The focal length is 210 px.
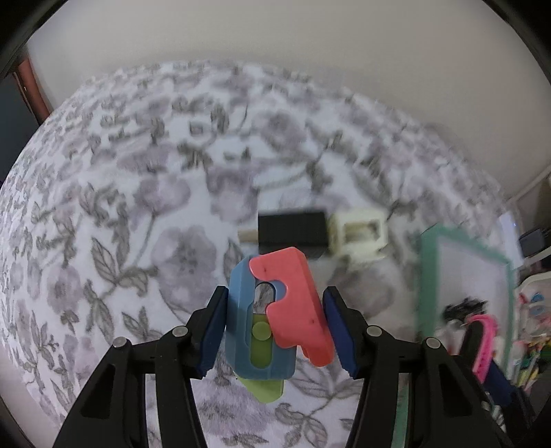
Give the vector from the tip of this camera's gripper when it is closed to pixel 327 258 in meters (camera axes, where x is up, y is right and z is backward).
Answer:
(0.016, 0.047, -0.053)

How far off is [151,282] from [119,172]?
0.144 metres

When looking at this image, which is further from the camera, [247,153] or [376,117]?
[376,117]

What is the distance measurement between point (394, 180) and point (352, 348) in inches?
9.01

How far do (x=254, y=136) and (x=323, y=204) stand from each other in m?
0.115

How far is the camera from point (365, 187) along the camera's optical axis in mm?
218

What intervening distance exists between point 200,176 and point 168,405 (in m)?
0.199

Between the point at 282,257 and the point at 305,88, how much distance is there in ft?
1.043

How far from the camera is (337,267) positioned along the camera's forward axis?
0.182m

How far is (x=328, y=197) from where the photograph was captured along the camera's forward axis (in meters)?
0.207

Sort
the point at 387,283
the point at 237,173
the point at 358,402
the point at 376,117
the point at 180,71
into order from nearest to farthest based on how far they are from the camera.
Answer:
the point at 358,402 → the point at 387,283 → the point at 237,173 → the point at 376,117 → the point at 180,71

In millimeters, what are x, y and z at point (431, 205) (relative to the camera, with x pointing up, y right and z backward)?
(41, 207, -222)

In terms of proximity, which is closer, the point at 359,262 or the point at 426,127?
the point at 359,262

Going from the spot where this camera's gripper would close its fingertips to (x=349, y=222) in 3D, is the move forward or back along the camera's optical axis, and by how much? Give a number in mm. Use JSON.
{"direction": "forward", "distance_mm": 36}

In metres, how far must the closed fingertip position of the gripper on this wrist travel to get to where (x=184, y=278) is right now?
0.083

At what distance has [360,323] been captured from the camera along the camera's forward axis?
0.271 feet

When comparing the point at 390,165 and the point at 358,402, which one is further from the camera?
the point at 390,165

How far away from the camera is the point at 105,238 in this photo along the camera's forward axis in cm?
16.7

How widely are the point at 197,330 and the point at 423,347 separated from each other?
9.4 cm

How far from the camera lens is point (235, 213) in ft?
0.628

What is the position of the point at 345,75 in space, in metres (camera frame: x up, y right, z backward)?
(0.313, 0.137, -0.305)

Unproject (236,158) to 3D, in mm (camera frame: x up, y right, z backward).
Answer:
(84, -41, -213)

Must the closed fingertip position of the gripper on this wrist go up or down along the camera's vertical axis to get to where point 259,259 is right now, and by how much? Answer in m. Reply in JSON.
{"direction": "up", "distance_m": 0.023}

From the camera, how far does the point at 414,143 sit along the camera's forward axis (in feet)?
0.880

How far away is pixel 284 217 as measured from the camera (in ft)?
0.500

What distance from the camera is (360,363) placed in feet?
0.209

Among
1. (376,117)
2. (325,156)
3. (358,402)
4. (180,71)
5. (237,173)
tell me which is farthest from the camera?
(180,71)
